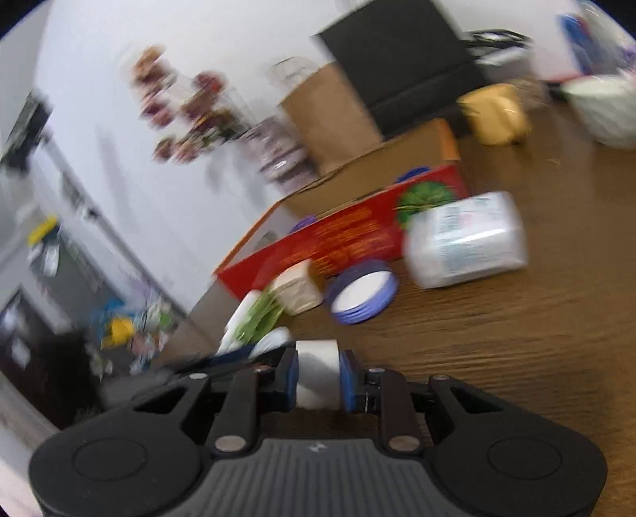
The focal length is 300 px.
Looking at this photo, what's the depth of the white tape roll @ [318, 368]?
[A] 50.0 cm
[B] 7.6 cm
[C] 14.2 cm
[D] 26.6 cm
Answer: C
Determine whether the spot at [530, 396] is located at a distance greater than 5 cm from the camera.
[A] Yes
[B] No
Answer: A
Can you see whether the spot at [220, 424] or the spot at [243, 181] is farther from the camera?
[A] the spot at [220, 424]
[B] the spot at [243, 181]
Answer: B
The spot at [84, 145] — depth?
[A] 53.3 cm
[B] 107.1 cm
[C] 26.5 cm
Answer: B
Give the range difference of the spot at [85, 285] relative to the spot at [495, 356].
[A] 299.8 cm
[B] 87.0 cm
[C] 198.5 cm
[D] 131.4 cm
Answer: C
